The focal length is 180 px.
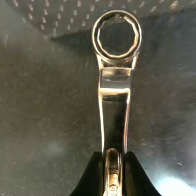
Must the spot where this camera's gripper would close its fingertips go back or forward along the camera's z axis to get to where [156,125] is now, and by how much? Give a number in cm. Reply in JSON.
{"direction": "forward", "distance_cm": 12.4}

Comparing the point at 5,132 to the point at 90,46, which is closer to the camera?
the point at 90,46

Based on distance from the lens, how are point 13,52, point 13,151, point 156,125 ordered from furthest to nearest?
point 13,52
point 13,151
point 156,125

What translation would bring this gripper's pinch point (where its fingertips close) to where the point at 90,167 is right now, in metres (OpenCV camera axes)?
(-0.010, -0.005, -0.016)

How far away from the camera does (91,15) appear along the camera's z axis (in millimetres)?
251

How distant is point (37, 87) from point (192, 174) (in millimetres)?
254

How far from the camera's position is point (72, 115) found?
0.870 ft

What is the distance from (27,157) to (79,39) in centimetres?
20.5

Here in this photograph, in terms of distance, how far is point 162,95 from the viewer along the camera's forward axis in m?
0.22

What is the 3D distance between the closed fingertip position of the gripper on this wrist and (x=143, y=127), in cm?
14.0

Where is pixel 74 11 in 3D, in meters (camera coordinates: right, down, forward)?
(-0.031, -0.119, 0.245)

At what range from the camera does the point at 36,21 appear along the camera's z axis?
0.878ft

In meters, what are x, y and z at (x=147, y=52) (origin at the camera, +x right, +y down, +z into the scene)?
(0.067, -0.061, 0.234)

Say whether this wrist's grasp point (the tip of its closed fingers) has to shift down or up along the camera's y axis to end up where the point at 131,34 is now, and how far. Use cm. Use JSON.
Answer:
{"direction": "up", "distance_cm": 12.4}

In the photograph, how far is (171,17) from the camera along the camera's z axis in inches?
8.95

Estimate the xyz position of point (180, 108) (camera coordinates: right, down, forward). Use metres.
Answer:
(0.102, 0.012, 0.212)

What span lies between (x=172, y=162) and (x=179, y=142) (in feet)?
0.09

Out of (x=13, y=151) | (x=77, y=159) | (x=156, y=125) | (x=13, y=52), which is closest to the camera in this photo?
(x=156, y=125)

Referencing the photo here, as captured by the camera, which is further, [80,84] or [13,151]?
[13,151]

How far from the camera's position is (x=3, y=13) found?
0.34 m

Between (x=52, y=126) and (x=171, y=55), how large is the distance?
0.655 feet

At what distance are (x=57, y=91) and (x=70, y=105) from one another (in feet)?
0.10

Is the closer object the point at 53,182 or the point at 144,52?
the point at 144,52

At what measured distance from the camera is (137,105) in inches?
9.11

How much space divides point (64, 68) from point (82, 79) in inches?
1.45

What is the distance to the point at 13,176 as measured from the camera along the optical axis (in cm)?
29.2

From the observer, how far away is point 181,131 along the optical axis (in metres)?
0.21
